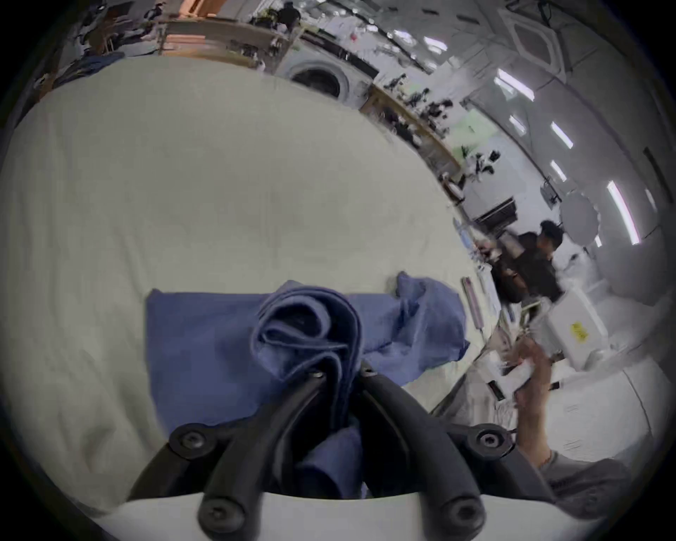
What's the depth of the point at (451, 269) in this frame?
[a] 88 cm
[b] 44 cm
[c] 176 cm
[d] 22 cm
[b] 44 cm
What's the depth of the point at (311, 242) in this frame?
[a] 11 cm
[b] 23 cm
[b] 23 cm
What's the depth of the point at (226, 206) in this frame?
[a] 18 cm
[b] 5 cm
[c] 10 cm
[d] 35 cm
[a] 18 cm
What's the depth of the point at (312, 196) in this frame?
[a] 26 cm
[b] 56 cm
[a] 26 cm
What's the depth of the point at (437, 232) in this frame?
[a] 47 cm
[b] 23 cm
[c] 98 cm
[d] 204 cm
[a] 47 cm
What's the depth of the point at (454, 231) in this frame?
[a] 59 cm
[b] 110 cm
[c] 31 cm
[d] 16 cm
[a] 59 cm
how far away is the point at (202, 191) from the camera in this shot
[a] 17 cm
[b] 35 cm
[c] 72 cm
[a] 17 cm
